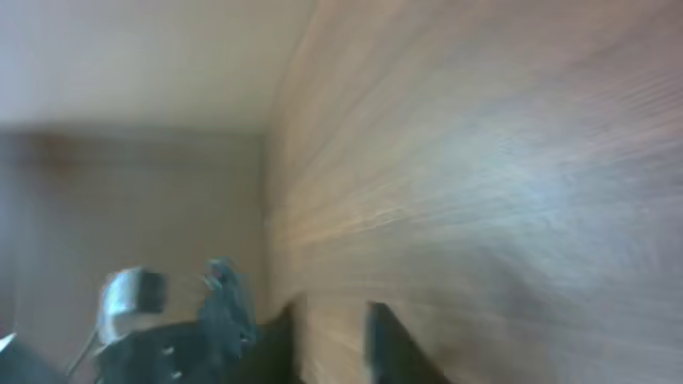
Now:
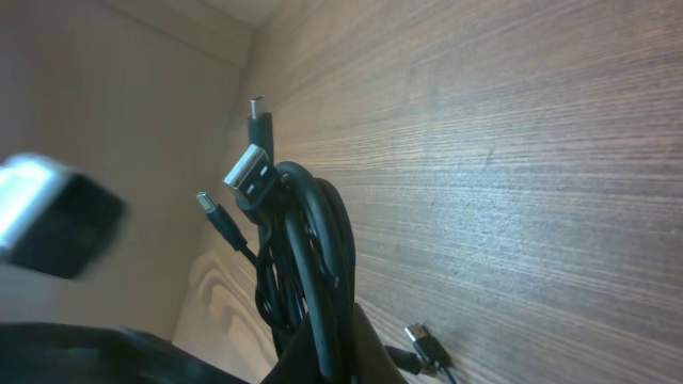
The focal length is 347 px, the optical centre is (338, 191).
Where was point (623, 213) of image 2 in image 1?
[440, 239]
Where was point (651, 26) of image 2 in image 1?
[425, 124]
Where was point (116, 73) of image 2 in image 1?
[172, 207]
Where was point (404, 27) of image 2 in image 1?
[334, 129]
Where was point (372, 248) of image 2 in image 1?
[355, 292]
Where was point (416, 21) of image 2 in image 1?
[339, 124]
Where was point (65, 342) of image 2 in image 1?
moved
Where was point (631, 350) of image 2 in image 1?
[459, 321]
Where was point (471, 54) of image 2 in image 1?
[366, 146]
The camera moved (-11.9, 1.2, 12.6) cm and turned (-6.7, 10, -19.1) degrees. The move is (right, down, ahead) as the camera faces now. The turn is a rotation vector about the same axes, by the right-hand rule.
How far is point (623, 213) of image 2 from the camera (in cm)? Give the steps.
In image 1: (440, 239)
Lens distortion: small
Without the rotation = (440, 239) rotated by (6.7, -10, 19.1) degrees = (363, 217)
Shift in x = 363 − 623 = -260 px
Pixels from centre = 363 − 338 = 25 px
Depth = (focal length × move right − pixels from centre × move ahead) ÷ shift = (347 × (-11.9) − 25 × 12.6) ÷ (-260) = (-4129.3 − 315) ÷ (-260) = -4444.3 ÷ (-260) = 17.1 cm
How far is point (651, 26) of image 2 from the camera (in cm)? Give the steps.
In image 1: (425, 124)
Lens distortion: small
Without the rotation = (425, 124) rotated by (6.7, -10, 19.1) degrees = (389, 107)
Shift in x = 389 − 651 = -262 px
Pixels from centre = 389 − 338 = 51 px
Depth = (focal length × move right − pixels from centre × move ahead) ÷ shift = (347 × (-11.9) − 51 × 12.6) ÷ (-262) = (-4129.3 − 642.6) ÷ (-262) = -4771.9 ÷ (-262) = 18.2 cm
